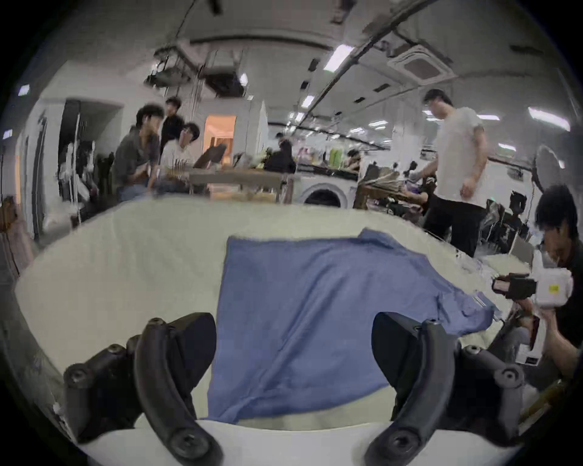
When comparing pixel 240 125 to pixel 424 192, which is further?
pixel 240 125

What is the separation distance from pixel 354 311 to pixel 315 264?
16.5 cm

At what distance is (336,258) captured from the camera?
1.568ft

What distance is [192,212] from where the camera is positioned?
69.5 cm

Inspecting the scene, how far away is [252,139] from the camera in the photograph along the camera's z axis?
5.406 meters

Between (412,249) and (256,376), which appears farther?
(412,249)

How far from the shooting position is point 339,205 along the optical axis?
1.550m

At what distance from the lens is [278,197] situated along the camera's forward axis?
1.491 m

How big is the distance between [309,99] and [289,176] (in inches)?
249.35

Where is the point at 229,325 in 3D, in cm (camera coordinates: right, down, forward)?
(-10.0, 14.7, 24.0)

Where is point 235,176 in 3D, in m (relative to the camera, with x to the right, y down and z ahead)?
(-0.409, -0.415, 1.166)

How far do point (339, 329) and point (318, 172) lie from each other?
4.345 ft

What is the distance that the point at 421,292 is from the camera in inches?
14.31

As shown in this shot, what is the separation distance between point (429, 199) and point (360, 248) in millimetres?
1399

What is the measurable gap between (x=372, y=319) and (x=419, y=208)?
5.552ft

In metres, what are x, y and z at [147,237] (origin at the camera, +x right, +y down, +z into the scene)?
(-0.459, 0.012, 0.425)

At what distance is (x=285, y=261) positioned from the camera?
43.2 centimetres

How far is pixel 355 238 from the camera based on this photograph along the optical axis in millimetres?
592

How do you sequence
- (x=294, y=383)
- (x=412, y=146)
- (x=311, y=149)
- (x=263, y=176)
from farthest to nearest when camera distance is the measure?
(x=412, y=146)
(x=311, y=149)
(x=263, y=176)
(x=294, y=383)

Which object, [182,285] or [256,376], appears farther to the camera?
[182,285]

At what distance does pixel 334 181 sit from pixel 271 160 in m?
0.564

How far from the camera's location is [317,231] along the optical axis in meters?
0.690

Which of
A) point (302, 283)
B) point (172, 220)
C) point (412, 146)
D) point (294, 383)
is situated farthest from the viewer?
point (412, 146)
